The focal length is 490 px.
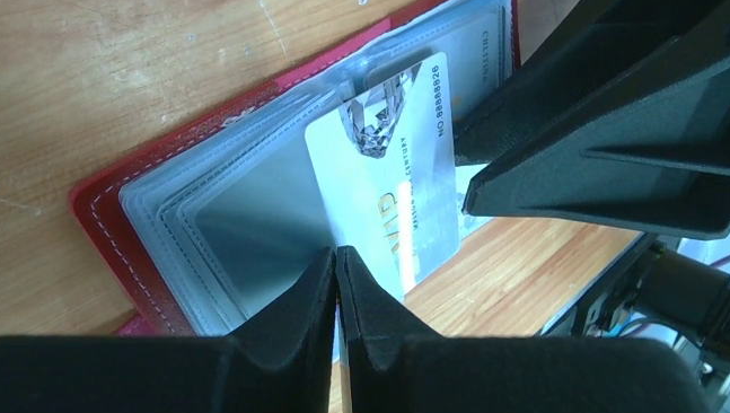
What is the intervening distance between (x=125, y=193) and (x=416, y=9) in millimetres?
102

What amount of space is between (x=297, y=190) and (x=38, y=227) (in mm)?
62

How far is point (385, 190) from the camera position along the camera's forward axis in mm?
156

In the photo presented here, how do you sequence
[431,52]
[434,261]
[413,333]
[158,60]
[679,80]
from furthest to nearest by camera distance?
[434,261], [431,52], [679,80], [158,60], [413,333]

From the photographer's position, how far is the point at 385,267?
0.172 m

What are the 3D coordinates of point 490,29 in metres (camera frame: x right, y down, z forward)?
(0.042, -0.059, 0.164)

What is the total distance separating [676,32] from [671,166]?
49 millimetres

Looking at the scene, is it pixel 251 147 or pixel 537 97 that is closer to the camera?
pixel 251 147

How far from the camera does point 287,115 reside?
0.125 m

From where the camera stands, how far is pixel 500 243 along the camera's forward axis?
260 mm

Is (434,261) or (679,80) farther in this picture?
(434,261)

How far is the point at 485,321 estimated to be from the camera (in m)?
0.287

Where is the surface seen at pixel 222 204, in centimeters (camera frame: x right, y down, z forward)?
(-3.6, 0.0, 12.1)

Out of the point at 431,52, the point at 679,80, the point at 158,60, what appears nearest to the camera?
the point at 158,60

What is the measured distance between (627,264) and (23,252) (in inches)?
17.20

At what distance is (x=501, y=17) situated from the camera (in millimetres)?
166

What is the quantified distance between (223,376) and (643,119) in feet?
0.474

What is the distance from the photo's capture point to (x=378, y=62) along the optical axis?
0.141 metres

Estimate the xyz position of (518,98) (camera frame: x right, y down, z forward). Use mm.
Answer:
(51, -36, 166)

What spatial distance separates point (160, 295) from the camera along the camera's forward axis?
0.125m

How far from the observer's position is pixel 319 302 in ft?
0.316

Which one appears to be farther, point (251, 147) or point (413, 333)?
point (251, 147)

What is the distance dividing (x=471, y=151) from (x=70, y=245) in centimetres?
12.8
